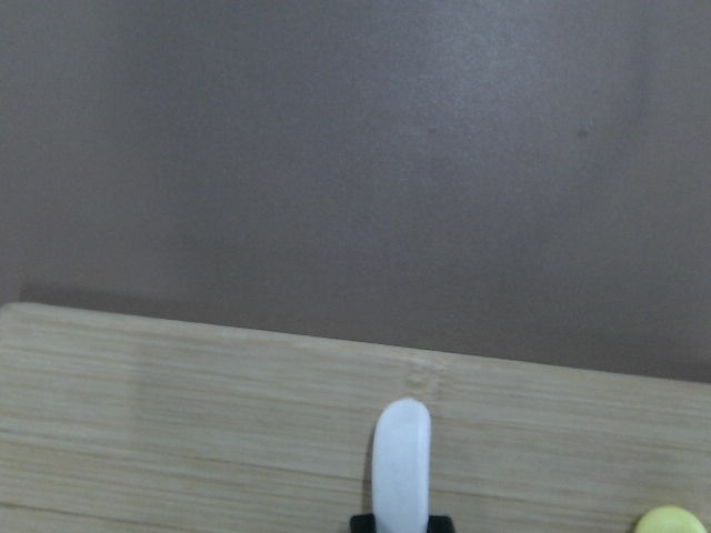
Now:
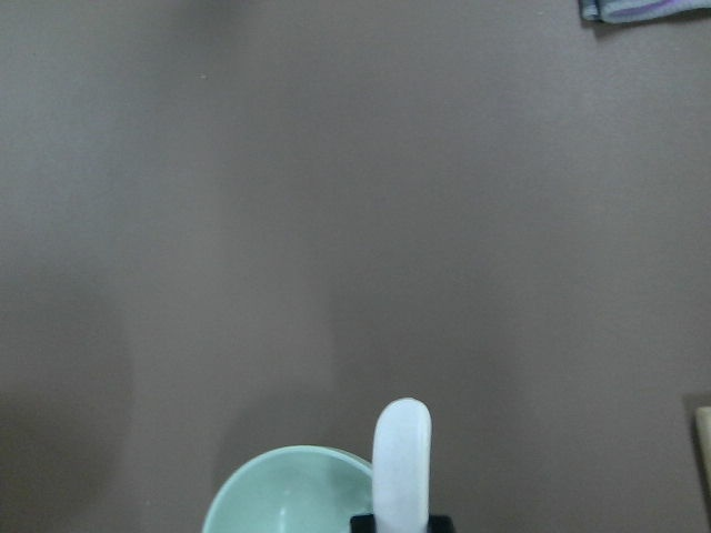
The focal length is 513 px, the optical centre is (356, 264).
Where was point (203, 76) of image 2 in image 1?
out of view
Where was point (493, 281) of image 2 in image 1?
out of view
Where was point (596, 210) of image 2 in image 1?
out of view
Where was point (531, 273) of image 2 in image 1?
out of view
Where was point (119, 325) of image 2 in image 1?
out of view
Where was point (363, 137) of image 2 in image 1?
out of view
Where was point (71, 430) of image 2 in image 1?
out of view
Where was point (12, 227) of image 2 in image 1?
out of view
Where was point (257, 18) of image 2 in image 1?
out of view
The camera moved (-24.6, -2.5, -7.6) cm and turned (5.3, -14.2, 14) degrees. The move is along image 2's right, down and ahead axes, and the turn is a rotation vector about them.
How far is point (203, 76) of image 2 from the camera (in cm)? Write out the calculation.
Match in image 1: out of view, so can't triangulate
Depth by eye ≈ 40.6 cm
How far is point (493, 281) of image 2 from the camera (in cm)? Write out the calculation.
Match in image 1: out of view, so can't triangulate
Depth by eye ≈ 32.3 cm
